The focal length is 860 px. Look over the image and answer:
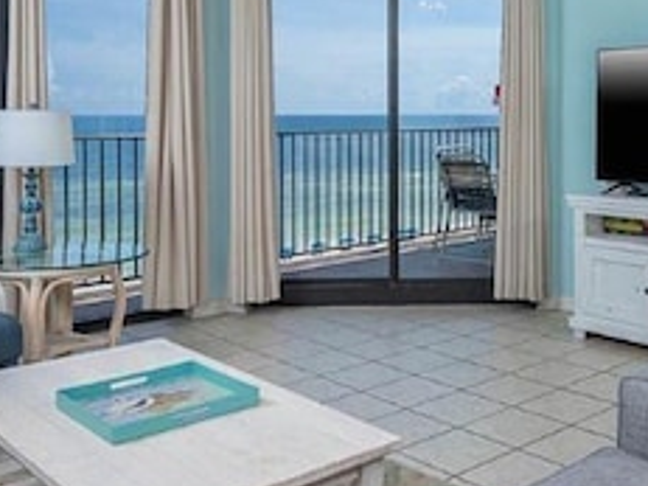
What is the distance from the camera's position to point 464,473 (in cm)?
271

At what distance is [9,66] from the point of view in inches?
170

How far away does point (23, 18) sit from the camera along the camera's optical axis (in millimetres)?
4293

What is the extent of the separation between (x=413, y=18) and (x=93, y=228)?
234 cm

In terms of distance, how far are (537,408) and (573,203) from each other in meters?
1.31

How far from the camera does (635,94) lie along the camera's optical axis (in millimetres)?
3993

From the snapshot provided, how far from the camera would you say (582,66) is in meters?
4.65

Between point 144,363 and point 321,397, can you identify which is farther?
point 321,397

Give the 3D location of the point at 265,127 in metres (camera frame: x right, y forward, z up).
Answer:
(-0.30, 4.96, 0.65)

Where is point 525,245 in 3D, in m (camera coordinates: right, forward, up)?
(1.15, 4.79, -0.02)

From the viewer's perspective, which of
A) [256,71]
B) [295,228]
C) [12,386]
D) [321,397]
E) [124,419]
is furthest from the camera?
[295,228]

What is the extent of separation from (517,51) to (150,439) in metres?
3.35

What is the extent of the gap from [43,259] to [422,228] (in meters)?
3.77

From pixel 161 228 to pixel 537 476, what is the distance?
274cm

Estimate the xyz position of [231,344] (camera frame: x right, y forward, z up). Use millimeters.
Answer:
(-411, 4400, -479)

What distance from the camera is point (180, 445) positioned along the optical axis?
6.52 feet

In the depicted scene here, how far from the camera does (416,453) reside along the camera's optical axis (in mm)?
2890

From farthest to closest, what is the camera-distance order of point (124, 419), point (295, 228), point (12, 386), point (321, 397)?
point (295, 228) > point (321, 397) > point (12, 386) > point (124, 419)

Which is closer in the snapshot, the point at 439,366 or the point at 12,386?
the point at 12,386

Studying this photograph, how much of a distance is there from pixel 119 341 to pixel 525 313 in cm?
211

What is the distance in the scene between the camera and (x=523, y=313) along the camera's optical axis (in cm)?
480

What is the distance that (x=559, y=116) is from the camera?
481 cm
